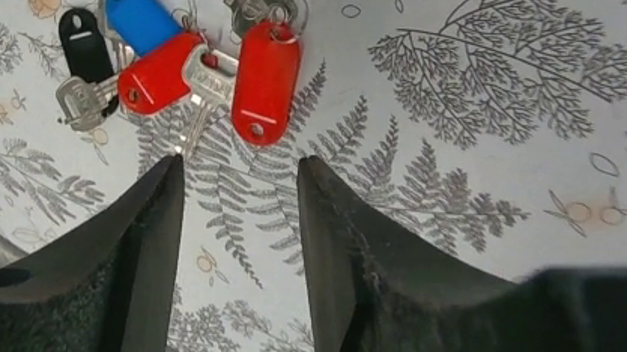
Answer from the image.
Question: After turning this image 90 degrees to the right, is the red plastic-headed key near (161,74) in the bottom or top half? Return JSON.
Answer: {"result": "top"}

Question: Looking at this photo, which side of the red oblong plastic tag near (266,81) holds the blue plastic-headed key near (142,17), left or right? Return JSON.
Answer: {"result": "left"}

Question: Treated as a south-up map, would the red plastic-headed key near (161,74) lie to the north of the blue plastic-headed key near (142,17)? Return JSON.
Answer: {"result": "yes"}

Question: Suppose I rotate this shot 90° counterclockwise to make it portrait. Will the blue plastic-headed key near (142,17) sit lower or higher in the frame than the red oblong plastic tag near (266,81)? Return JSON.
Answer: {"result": "lower"}

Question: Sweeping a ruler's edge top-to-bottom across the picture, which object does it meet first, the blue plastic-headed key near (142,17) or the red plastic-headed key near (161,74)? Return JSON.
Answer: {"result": "the blue plastic-headed key"}

